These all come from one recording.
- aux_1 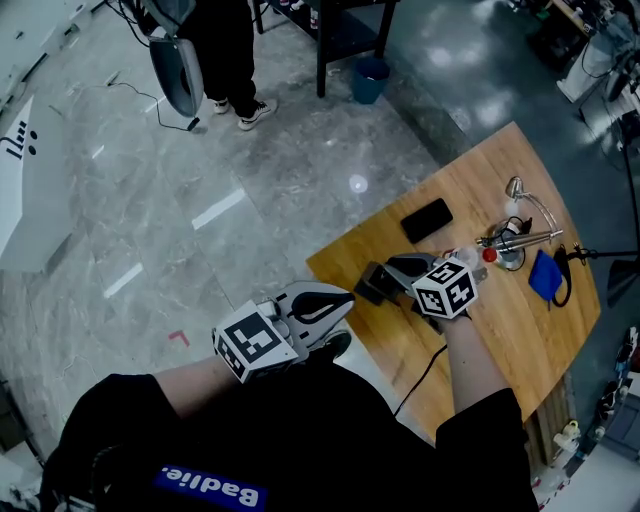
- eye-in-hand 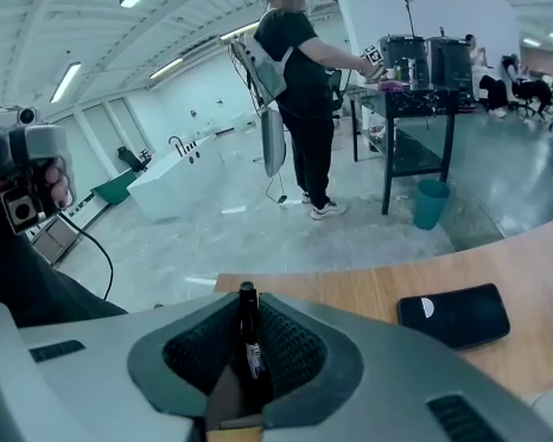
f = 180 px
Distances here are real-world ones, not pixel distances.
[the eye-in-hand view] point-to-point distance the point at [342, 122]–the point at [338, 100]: 1.8 ft.
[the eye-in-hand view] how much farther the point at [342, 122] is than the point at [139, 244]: 2.7 ft.
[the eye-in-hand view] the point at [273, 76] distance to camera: 2.7 ft.
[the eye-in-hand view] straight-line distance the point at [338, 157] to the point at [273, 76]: 5.5 ft.
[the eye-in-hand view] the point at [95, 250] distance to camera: 7.0 ft.
